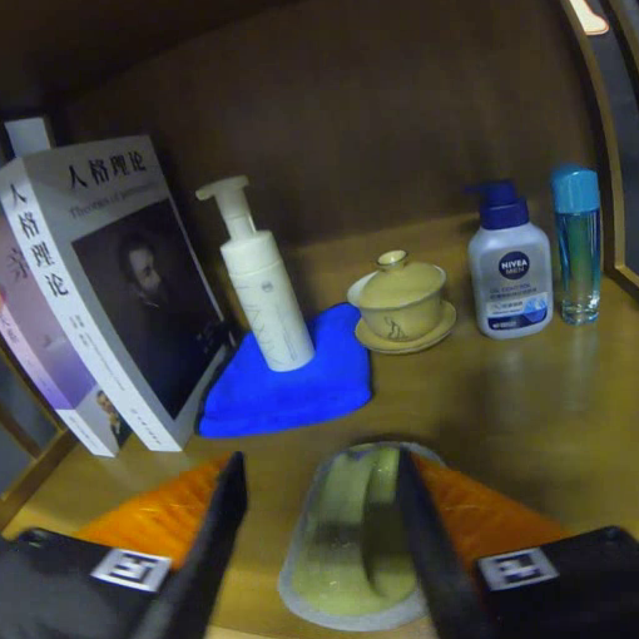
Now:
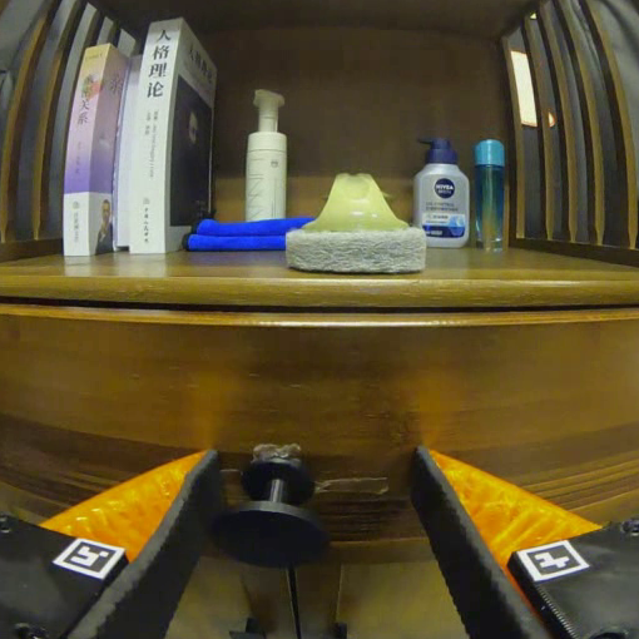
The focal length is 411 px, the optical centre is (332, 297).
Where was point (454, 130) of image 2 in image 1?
[512, 125]
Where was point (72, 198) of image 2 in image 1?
[63, 414]
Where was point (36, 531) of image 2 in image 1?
on the gripper
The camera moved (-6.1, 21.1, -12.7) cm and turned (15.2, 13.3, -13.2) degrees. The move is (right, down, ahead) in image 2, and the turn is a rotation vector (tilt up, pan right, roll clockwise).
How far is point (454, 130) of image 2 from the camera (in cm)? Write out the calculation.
In image 1: (512, 125)
Lens distortion: too large to triangulate
Estimated depth ~ 49.4 cm
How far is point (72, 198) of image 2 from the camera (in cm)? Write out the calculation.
In image 1: (63, 414)
Lens distortion: too large to triangulate
Estimated depth ~ 30.6 cm
